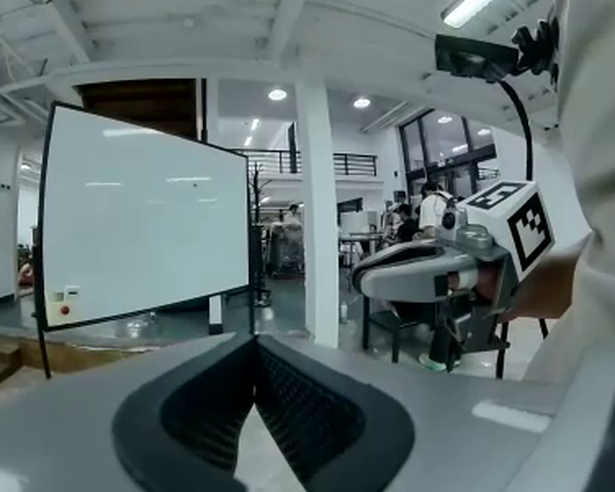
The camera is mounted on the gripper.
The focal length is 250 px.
(1) What is the depth value of the spot at pixel (43, 192), in meters?
Solution: Somewhere near 0.56 m.
(2) Which of these two is further from the camera: the spot at pixel (169, 23), the spot at pixel (138, 259)?
Solution: The spot at pixel (169, 23), I'd say.
(3) Could you estimate how far the spot at pixel (169, 36) is from the camera, in meters?
Solution: The depth is 1.44 m.
(4) In this picture, how far from the camera is the spot at pixel (326, 2), in meters?
Solution: Somewhere near 1.39 m.
(5) Please tell me whether the spot at pixel (365, 53) or the spot at pixel (97, 35) is farther from the camera.
Solution: The spot at pixel (365, 53) is the farther one.
(6) Next, the distance between the spot at pixel (365, 53) and the spot at pixel (169, 23). In meters, please.
Solution: 1.87 m or so.
